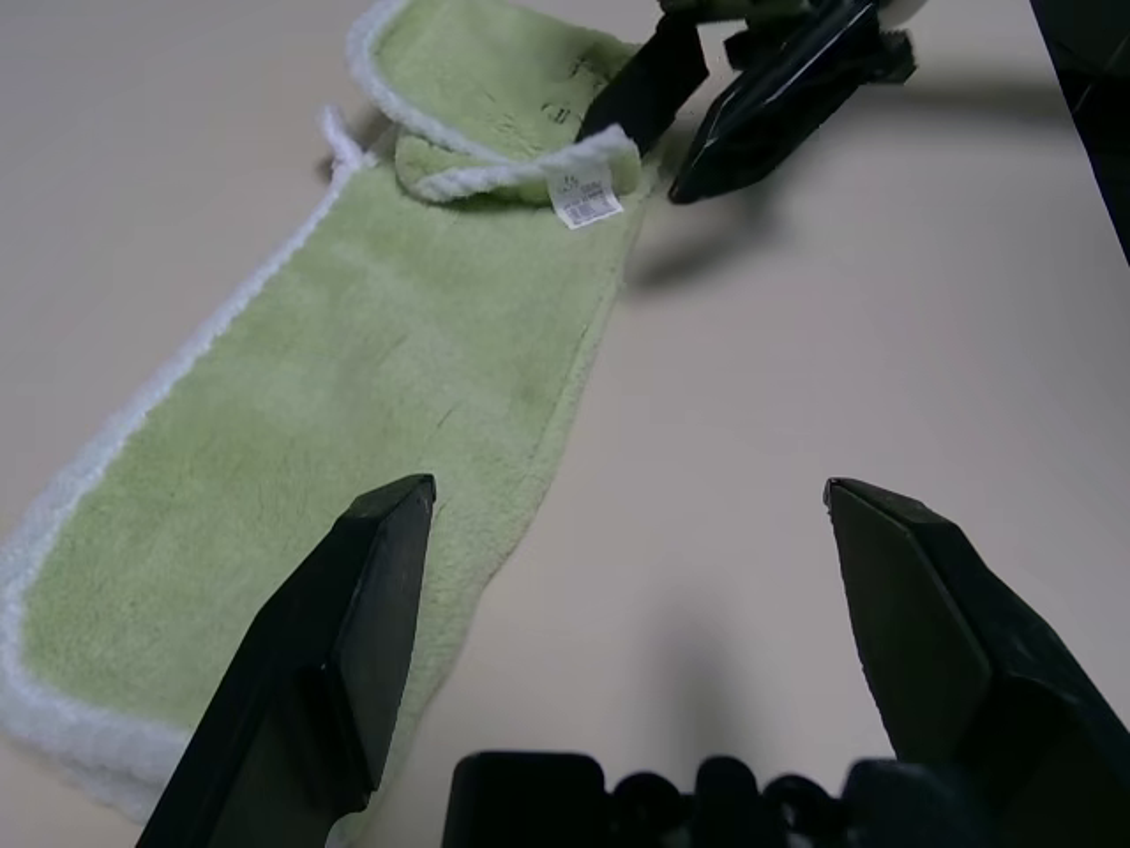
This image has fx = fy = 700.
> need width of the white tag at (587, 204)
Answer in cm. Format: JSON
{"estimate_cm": 2.6}
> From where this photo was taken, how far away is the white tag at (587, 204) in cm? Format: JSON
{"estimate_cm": 28.6}
